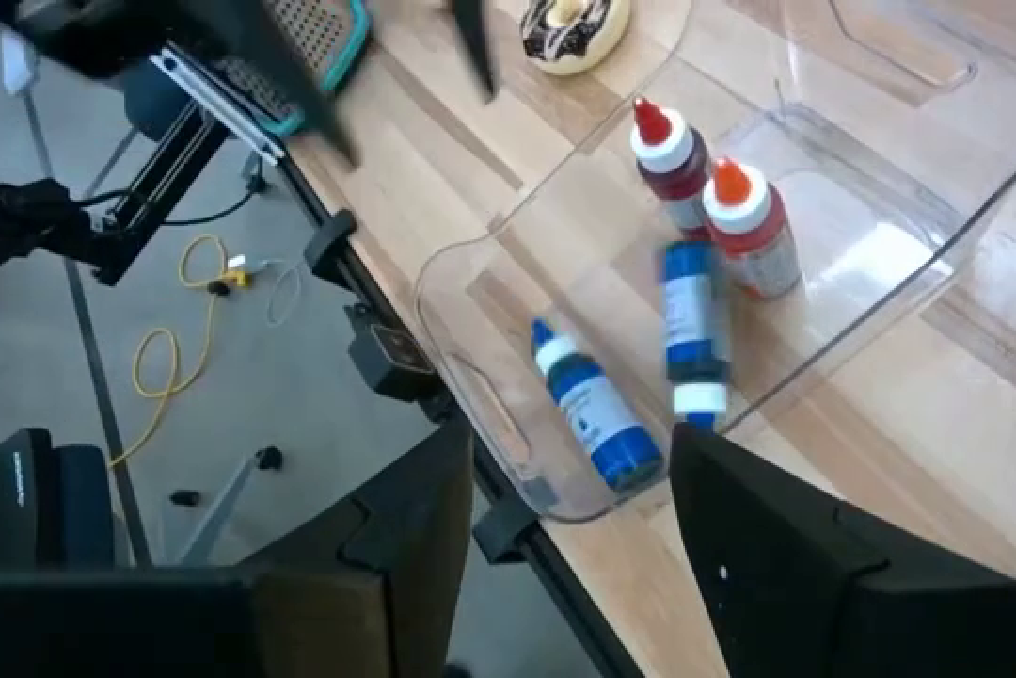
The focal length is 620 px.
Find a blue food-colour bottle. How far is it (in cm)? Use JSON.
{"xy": [610, 432], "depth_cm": 33.4}
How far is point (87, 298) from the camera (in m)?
2.602
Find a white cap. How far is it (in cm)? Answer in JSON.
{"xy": [663, 157], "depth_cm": 29.0}
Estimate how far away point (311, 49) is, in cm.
57.2
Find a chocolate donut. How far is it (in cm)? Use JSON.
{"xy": [572, 29], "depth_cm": 43.4}
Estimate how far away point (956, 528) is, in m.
0.280
